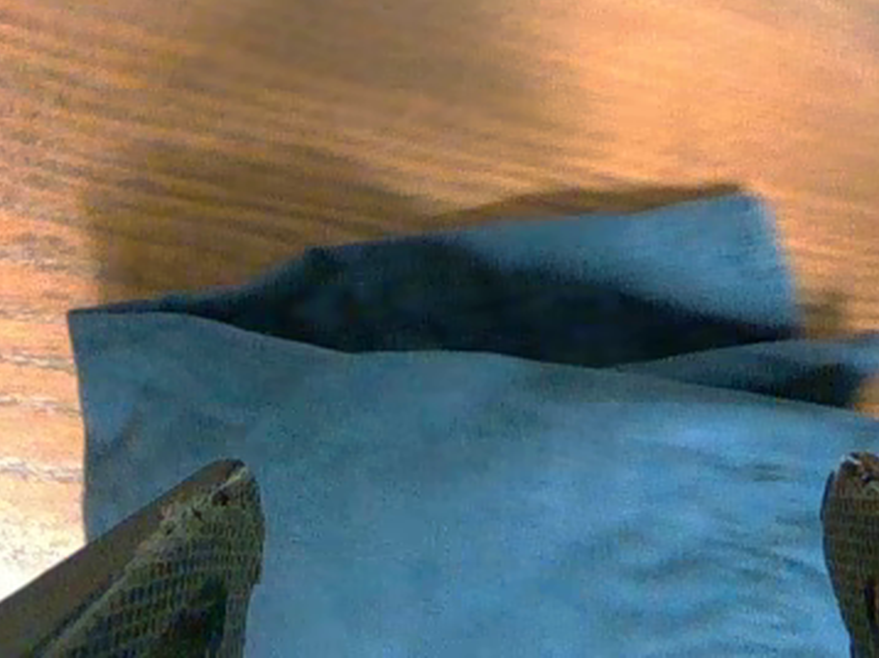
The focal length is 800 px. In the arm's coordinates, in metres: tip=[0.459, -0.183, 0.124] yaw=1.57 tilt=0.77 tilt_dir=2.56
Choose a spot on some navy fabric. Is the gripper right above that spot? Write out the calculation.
Navy fabric: pixel (521, 401)
Going straight down, the gripper lands at: (308, 416)
Error right in the image ≈ 0.061 m
Error up in the image ≈ 0.003 m
Image right, in the arm's axes = (cos(yaw), sin(yaw)) = (cos(1.57), sin(1.57)) = (0.001, 1.000)
Image up, in the arm's axes = (-sin(yaw), cos(yaw)) = (-1.000, 0.001)
Move = error right · image right + error up · image up = 0.061 · (0.001, 1.000) + 0.003 · (-1.000, 0.001) = (-0.003, 0.061) m
New position = tip + move = (0.459, -0.183) + (-0.003, 0.061) = (0.456, -0.122) m
Distance to move = √((-0.003)² + 0.061²) = 0.061 m
Lined up (within 0.02 m)? 0.061 ≥ 0.02, so no
